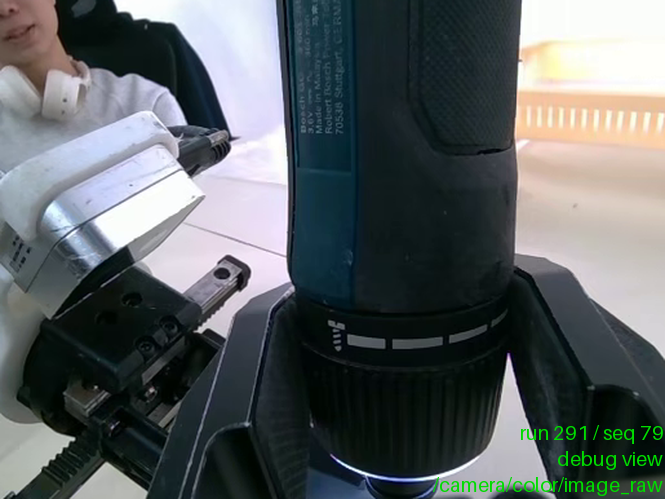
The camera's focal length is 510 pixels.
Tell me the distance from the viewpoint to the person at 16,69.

Roughly 83.6 centimeters

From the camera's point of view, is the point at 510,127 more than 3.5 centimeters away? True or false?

True

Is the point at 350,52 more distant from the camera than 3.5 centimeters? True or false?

True

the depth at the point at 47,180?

Roughly 11.3 centimeters

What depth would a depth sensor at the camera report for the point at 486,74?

Roughly 6.8 centimeters

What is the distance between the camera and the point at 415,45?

Roughly 6.5 centimeters

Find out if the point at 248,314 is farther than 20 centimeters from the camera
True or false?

False

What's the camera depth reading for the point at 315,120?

Roughly 7.2 centimeters

